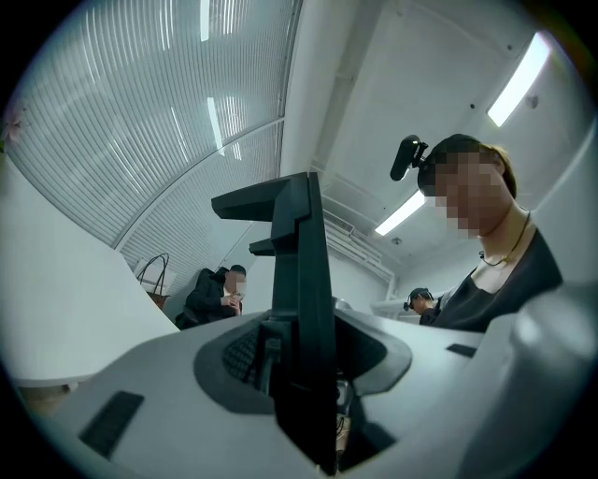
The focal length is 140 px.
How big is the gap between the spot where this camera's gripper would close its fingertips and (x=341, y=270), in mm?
3023

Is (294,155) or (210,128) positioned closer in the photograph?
(210,128)

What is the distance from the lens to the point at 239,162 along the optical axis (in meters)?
0.987

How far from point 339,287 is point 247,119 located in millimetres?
2929

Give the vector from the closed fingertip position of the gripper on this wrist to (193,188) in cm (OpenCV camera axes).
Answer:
(-65.9, -37.6, 62.5)

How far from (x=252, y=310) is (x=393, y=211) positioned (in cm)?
271.4

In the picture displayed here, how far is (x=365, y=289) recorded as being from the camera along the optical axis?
2835 millimetres

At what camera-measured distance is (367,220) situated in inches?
101.51

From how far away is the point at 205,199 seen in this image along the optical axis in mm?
869

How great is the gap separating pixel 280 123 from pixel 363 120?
49.11 inches

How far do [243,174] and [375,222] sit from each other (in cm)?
237.4

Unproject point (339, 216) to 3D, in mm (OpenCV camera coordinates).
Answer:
(913, -525, 3039)

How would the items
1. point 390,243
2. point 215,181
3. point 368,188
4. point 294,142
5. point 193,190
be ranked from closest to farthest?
1. point 193,190
2. point 215,181
3. point 294,142
4. point 368,188
5. point 390,243

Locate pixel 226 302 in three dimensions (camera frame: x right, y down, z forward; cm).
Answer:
(-56.9, 49.5, 99.8)

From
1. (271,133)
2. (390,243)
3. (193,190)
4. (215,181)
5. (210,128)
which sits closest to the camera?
(210,128)

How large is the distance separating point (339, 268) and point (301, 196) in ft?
9.925

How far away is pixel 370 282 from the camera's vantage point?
293.1cm

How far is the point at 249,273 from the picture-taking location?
2477 mm

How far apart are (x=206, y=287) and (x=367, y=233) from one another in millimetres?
3069

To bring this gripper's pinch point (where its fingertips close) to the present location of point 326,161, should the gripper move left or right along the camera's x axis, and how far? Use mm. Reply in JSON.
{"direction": "right", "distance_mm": 510}

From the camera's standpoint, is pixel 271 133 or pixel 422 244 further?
pixel 422 244

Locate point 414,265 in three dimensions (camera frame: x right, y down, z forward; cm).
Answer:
(267.6, 57.8, 270.6)

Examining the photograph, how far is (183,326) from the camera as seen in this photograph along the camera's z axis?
0.771 m

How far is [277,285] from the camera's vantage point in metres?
0.103

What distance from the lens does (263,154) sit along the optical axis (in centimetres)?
121.3

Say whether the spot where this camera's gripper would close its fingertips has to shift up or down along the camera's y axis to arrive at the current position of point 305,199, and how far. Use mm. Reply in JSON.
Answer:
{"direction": "up", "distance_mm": 87}

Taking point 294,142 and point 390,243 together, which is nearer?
point 294,142
